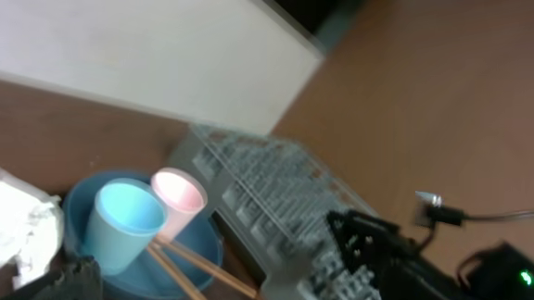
More than 0.17 metres wide: is that true of the light-blue cup near x=129, y=214?
No
